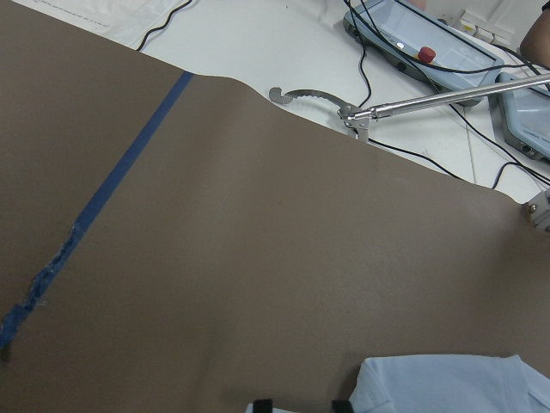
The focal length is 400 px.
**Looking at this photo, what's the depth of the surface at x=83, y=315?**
around 8.9 inches

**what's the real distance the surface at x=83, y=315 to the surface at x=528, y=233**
around 15.5 inches

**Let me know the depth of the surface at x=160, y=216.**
around 11.0 inches

